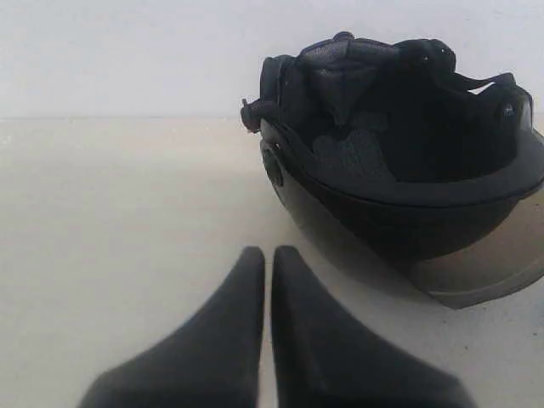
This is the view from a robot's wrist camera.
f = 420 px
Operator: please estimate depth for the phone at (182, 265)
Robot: Not in frame
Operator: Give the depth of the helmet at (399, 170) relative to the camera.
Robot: About 457 mm
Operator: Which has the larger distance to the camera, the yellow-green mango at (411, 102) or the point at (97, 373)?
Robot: No yellow-green mango in this image
